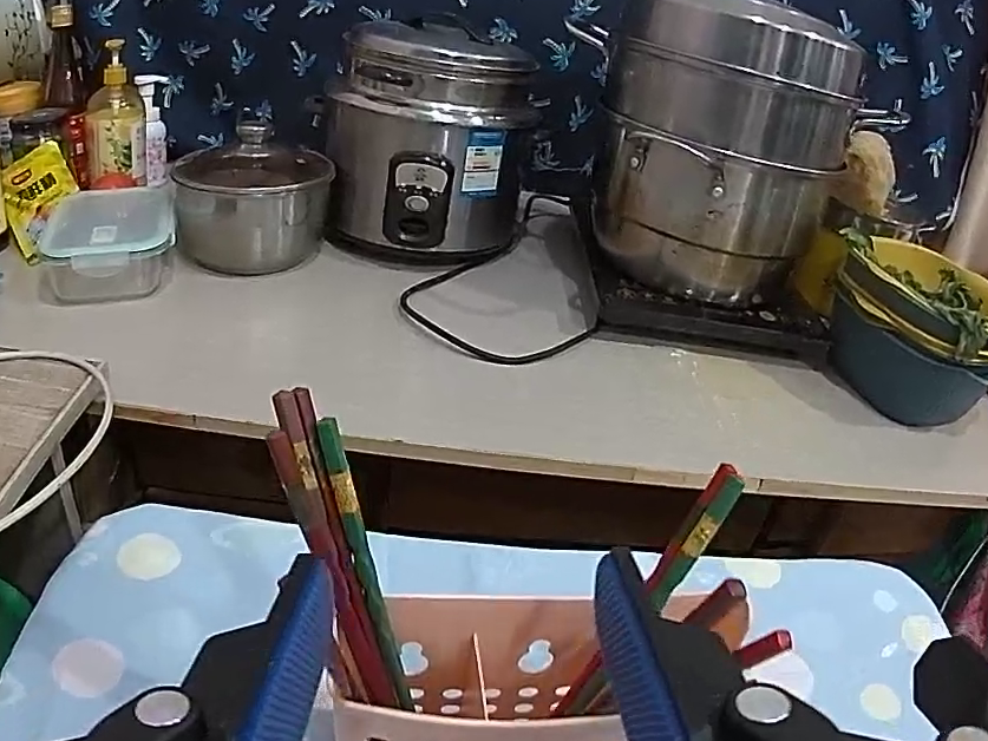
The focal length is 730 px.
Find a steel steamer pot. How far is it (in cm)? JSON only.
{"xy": [731, 144], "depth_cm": 64.2}
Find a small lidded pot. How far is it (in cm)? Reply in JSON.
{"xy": [253, 203], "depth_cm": 72.7}
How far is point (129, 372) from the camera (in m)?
0.593
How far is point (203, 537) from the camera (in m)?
0.497
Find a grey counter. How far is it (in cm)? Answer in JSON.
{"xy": [577, 380], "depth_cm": 67.6}
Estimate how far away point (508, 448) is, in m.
0.572
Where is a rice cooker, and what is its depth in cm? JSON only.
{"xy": [436, 144], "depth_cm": 74.7}
